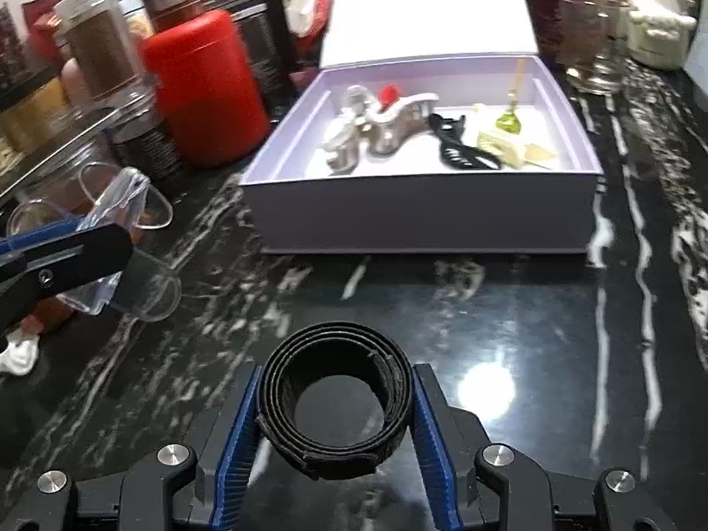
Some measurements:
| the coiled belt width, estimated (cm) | 3.9 |
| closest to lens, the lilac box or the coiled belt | coiled belt |
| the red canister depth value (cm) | 37.6 |
